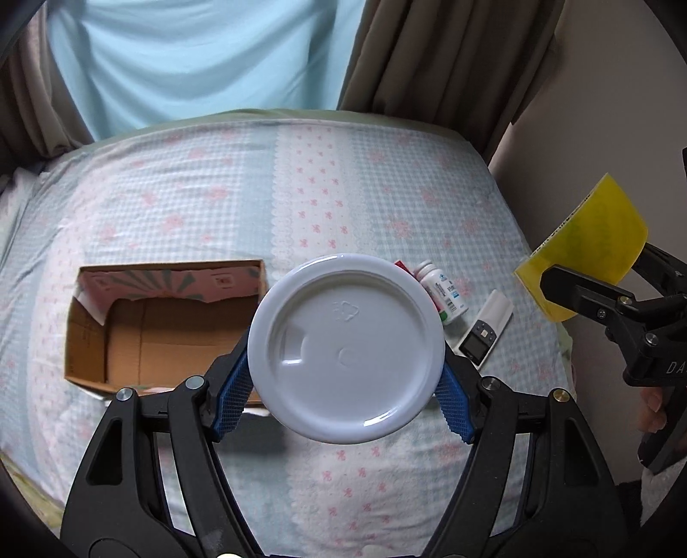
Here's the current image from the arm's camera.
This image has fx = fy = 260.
1. Range to point 476,204? Answer in inches. Number only.
22.6
2. Along the optical axis, what's the offset from point 334,295 to point 322,208? Answer in inches. Number only.
16.6
3. From the camera, how far is point 131,341? Answer in inches. Number only.
12.5
4. Answer this for the image: point 528,313 closer to the camera than point 396,405? Return a boolean.
False
5. Give me the range from the camera to point 208,315. Answer in inches. Number only.
14.2
